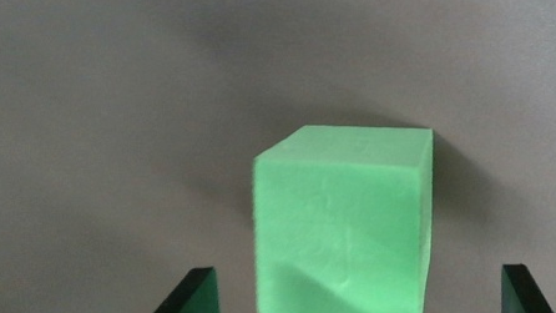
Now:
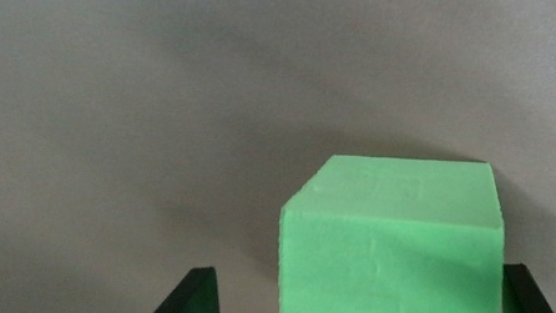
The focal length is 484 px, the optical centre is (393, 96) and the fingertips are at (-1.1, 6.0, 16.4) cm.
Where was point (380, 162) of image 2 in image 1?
[341, 129]
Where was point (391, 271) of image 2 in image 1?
[338, 202]
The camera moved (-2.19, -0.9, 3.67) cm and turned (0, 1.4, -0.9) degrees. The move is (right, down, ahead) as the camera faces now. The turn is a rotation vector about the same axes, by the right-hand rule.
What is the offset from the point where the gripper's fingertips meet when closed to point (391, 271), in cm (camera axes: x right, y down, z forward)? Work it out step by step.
Match in image 1: (338, 202)
Lens distortion: small
Corrected for the turn = (338, 202) rotated by (0, -1.4, 0.9) degrees = (324, 201)
Parallax in y = 201 − 271 = -70 px
Pixels from centre = 201 − 96 = 105 px
Depth = (focal length × move down − pixels from centre × move ahead) / parallax = (484 × (-0.9) − 105 × 3.67) / (-70) = (-435.6 − 385.35) / (-70) = -820.95 / (-70) = 11.7 cm
Right of the camera = (x − centre x) × depth / focal length = (391 − 393) × 11.7 / 484 = 0.0 cm
Down from the camera = (y − centre y) × depth / focal length = (271 − 96) × 11.7 / 484 = 4.2 cm
From the fingertips = (right, down, depth) − fingertips = (0.0, 4.2, 11.7) − (-1.1, 6.0, 16.4) = (1.1, -1.8, -4.7) cm
Between the fingers? no
